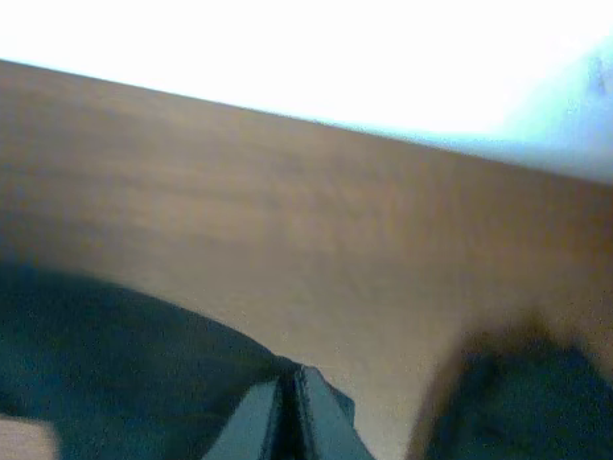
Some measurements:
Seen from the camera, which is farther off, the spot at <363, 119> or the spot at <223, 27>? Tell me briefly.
I think the spot at <363, 119>.
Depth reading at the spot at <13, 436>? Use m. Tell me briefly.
The spot at <13, 436> sits about 0.286 meters away.
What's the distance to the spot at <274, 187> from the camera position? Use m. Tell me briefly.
About 0.410 meters.
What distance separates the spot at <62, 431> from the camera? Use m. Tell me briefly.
0.293 meters.
